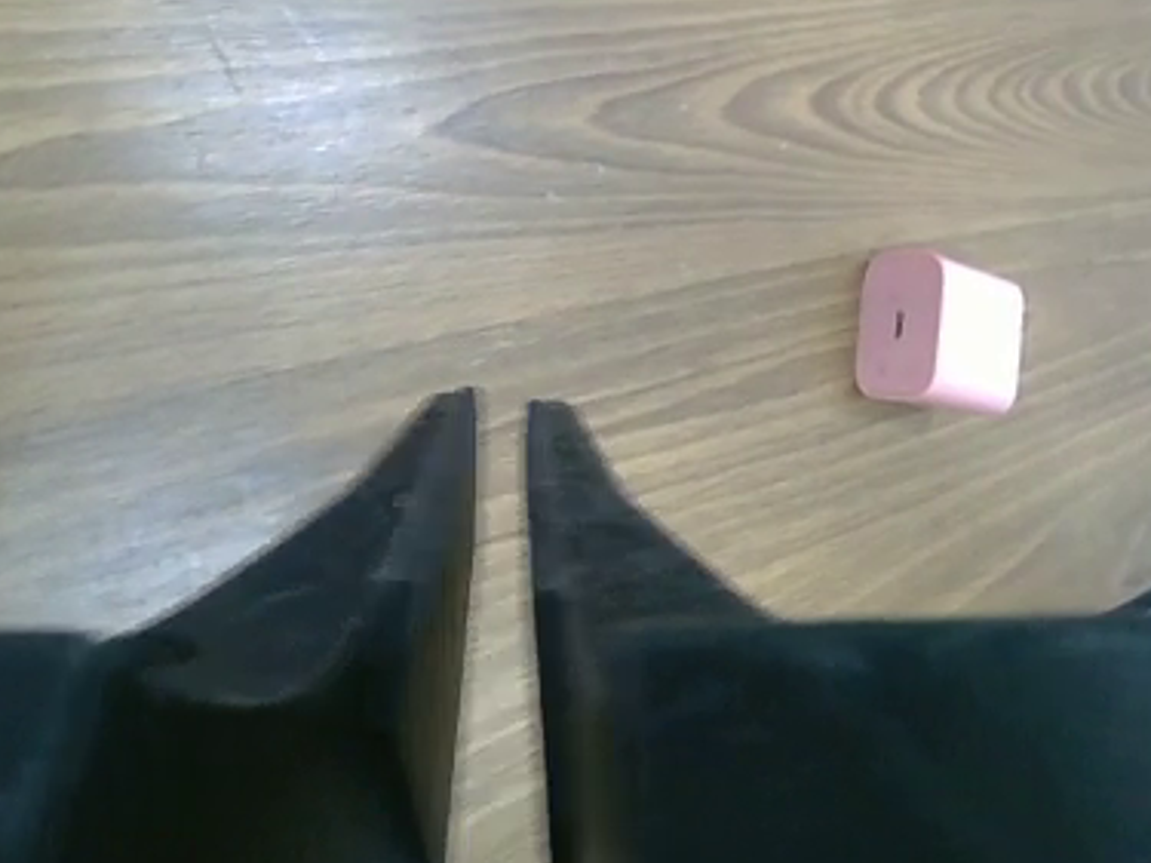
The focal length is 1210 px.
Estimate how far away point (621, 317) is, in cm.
29.2
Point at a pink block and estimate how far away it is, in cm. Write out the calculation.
Position in the image: (940, 330)
Opposite edges: (856, 319), (1021, 340)
Apparent size = sqrt((1021 - 856)**2 + (340 - 319)**2) = 166 px
Actual size ~ 4.8 cm
Distance from the camera = focal length * actual size / apparent size = 1210 * 4.8 / 166 = 35.0 cm
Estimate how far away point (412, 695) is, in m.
0.094
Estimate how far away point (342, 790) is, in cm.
6.6
